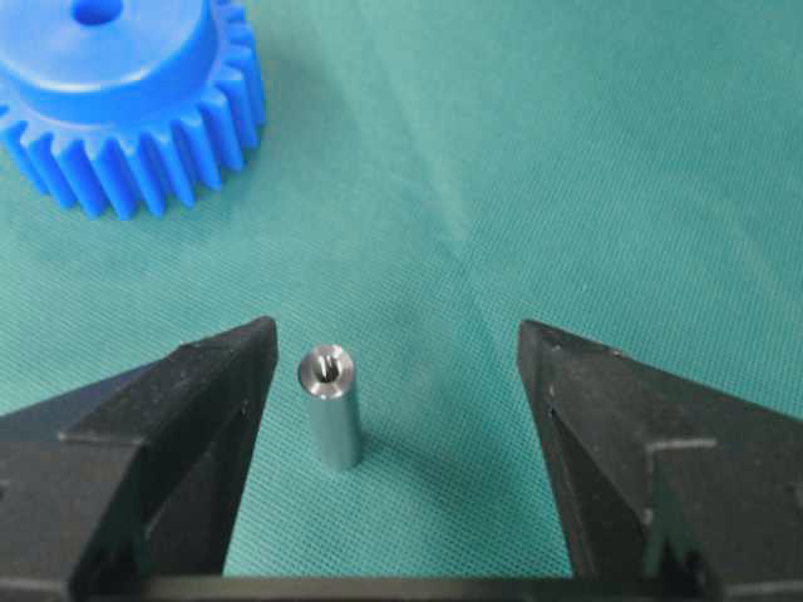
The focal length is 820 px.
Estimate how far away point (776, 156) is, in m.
0.256
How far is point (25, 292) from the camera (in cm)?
23.0
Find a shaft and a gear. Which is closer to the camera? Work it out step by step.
Shaft: pixel (330, 408), depth ≈ 16.9 cm
Gear: pixel (124, 93), depth ≈ 21.3 cm
Compare the depths: 16.9 < 21.3
Closer: shaft
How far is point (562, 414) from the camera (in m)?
0.135
